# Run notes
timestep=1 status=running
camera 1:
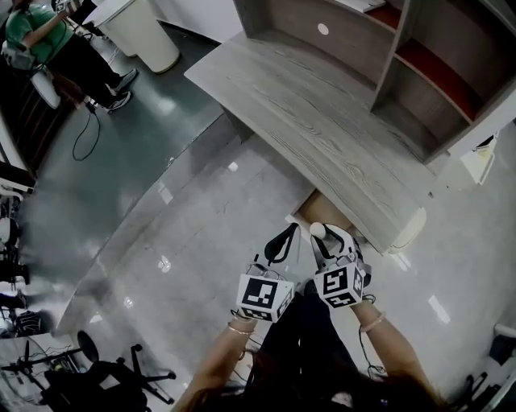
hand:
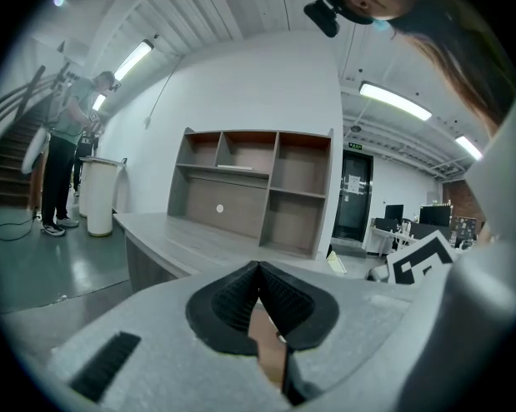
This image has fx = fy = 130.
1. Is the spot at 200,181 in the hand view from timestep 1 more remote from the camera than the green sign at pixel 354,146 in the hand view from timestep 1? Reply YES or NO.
NO.
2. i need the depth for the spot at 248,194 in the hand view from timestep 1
~0.70 metres.
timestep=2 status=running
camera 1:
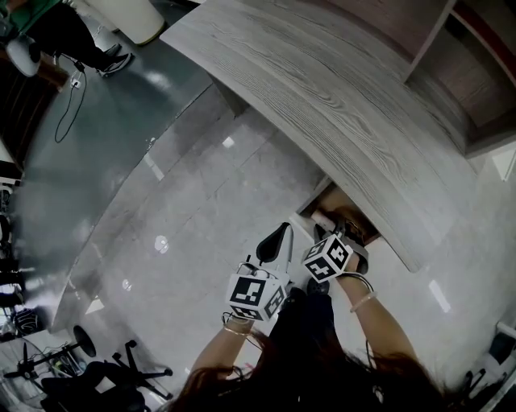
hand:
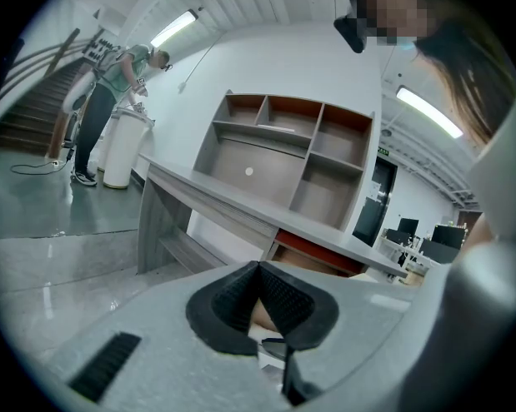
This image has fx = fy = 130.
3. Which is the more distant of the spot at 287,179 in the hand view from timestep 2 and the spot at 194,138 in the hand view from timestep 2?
The spot at 194,138 in the hand view from timestep 2.
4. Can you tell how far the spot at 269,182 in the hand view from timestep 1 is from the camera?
~0.54 metres.
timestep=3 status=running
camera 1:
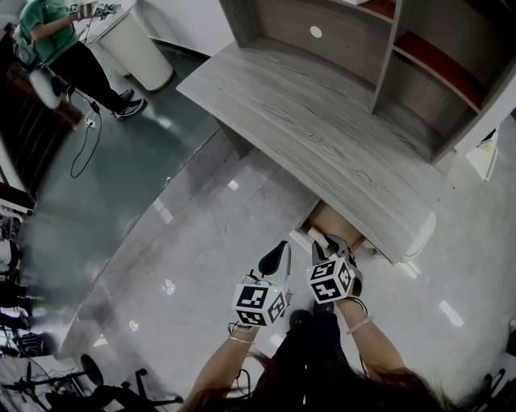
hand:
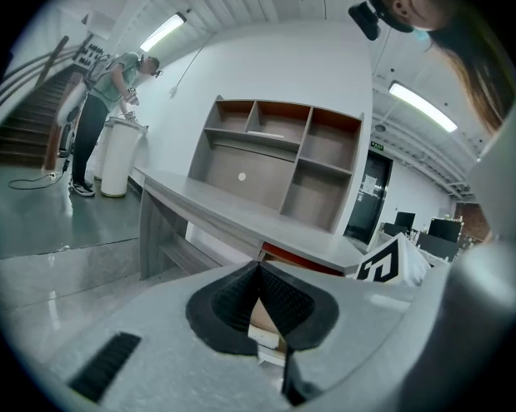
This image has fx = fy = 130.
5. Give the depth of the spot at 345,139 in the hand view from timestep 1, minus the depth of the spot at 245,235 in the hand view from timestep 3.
2.21 metres.
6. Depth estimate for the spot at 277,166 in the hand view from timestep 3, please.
~0.67 metres.
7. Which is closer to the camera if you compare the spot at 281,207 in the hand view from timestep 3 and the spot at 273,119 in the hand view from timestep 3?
The spot at 281,207 in the hand view from timestep 3.
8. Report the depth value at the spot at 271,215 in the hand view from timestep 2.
~0.24 metres.
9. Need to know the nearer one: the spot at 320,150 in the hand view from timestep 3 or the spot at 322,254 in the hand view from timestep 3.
The spot at 322,254 in the hand view from timestep 3.
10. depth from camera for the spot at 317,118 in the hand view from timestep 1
~0.61 metres.
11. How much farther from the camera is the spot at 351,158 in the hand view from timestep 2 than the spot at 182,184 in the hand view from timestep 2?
~0.18 metres.
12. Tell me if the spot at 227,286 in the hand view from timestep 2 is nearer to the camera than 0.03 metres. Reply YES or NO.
NO.
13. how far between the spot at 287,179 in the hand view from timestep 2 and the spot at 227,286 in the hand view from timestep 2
~0.64 metres.
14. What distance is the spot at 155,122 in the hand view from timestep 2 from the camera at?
~1.15 metres.
